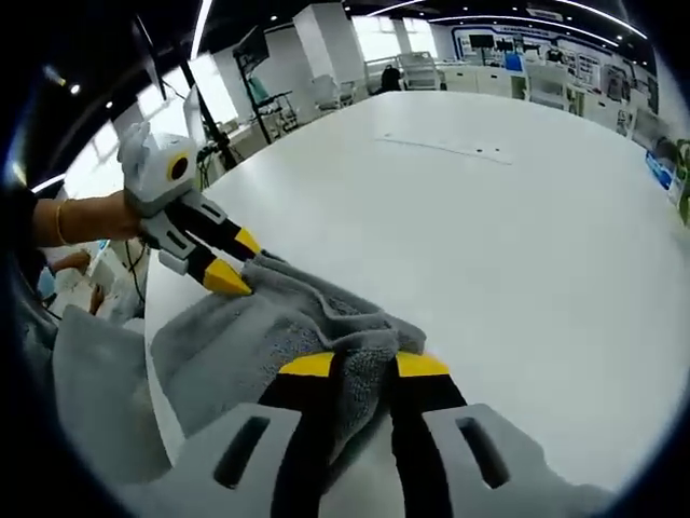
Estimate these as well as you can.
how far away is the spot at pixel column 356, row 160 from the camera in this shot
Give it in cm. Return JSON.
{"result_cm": 38.2}
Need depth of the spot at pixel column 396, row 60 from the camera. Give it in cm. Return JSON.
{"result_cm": 204.5}
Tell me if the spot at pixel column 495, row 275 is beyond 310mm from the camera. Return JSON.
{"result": false}
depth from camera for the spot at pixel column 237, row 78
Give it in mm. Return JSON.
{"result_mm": 3095}
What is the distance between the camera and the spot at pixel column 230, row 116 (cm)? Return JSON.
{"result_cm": 341.2}
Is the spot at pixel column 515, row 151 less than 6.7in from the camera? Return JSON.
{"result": false}
